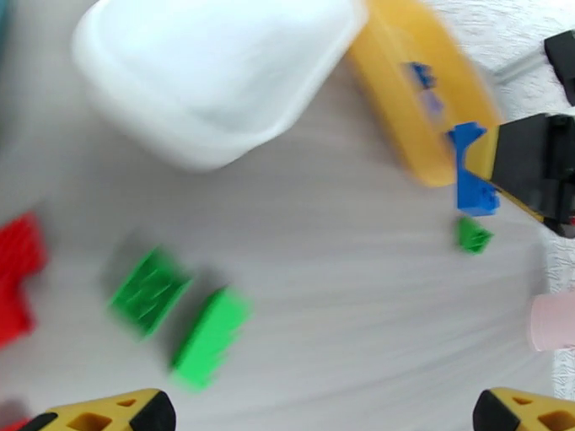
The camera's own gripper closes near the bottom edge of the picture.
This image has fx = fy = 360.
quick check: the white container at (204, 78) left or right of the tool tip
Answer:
Left.
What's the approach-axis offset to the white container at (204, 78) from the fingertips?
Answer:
232 mm.
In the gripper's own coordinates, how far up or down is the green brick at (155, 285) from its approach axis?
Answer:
24 mm down.
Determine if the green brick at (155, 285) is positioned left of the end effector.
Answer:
Yes.
